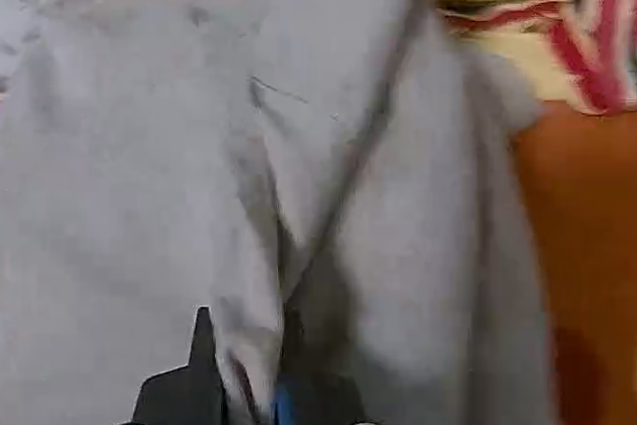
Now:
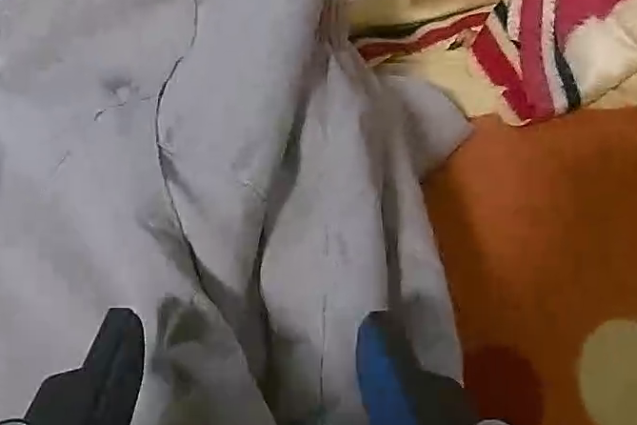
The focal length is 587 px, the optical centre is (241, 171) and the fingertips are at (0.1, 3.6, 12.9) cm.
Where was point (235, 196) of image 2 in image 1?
[326, 137]
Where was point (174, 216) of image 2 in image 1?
[258, 154]
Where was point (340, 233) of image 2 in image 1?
[432, 191]
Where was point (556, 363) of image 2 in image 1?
[617, 351]
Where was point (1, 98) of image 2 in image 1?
[58, 26]
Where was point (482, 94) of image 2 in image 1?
[554, 80]
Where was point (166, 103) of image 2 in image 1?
[259, 40]
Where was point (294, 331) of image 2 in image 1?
[369, 288]
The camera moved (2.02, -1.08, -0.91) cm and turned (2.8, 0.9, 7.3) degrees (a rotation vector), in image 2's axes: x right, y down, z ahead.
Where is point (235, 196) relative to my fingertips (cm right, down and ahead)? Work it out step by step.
Same point in image 1: (326, 137)
Lens distortion: small
With the camera's turn undone = (326, 137) rotated by (-2.8, -0.9, -7.3) degrees = (313, 156)
Disparity in x = 313 - 235 = 78 px
Pixels from centre = 313 - 241 = 72 px
Depth = (focal length * move right - pixels from centre * move ahead) / disparity = (587 * 2.02 - 72 * (-0.91)) / 78 = (1185.74 - (-65.52)) / 78 = 1251.26 / 78 = 16.0 cm
Right of the camera = (x - centre x) * depth / focal length = (235 - 241) * 16.0 / 587 = -0.2 cm
Down from the camera = (y - centre y) * depth / focal length = (196 - 171) * 16.0 / 587 = 0.7 cm
From the fingertips = (right, down, depth) - fingertips = (-0.2, 0.7, 16.0) - (0.1, 3.6, 12.9) = (-0.3, -2.9, 3.1) cm
Between the fingers? no
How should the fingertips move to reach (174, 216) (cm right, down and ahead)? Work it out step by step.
Same point in image 1: (258, 154)
Lens distortion: small
With the camera's turn undone = (258, 154) rotated by (-2.8, -0.9, -7.3) degrees = (248, 181)
Disparity in x = 248 - 174 = 74 px
Pixels from centre = 248 - 241 = 7 px
Depth = (focal length * move right - pixels from centre * move ahead) / disparity = (587 * 2.02 - 7 * (-0.91)) / 74 = (1185.74 - (-6.37)) / 74 = 1192.11 / 74 = 16.1 cm
Right of the camera = (x - centre x) * depth / focal length = (174 - 241) * 16.1 / 587 = -1.8 cm
Down from the camera = (y - centre y) * depth / focal length = (216 - 171) * 16.1 / 587 = 1.2 cm
From the fingertips = (right, down, depth) - fingertips = (-1.8, 1.2, 16.1) - (0.1, 3.6, 12.9) = (-1.9, -2.4, 3.2) cm
Between the fingers? no
